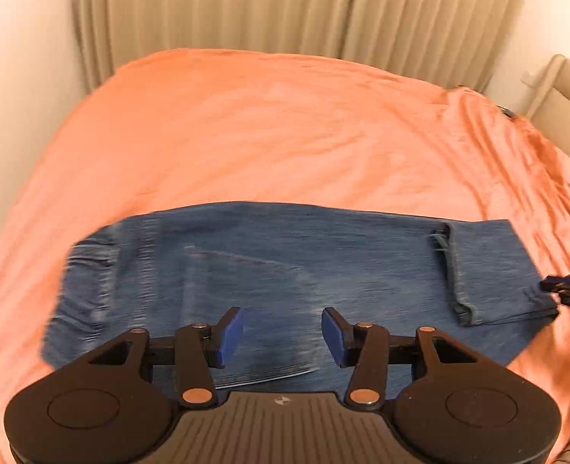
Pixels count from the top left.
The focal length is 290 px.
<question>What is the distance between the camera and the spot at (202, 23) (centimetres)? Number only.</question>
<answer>109.2</answer>
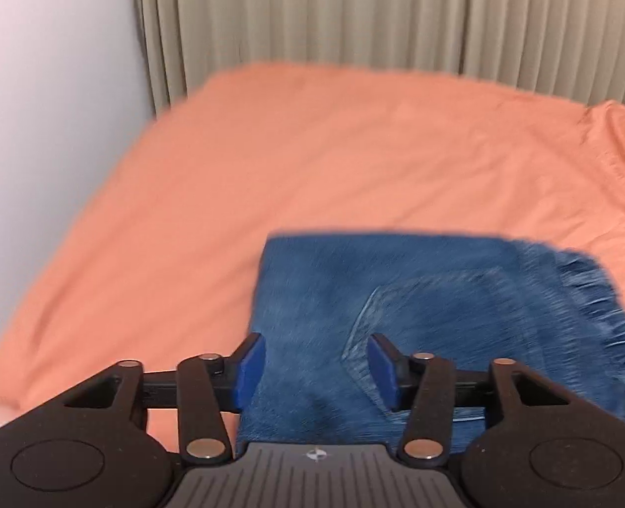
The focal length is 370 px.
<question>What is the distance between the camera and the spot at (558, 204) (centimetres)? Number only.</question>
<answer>49.0</answer>
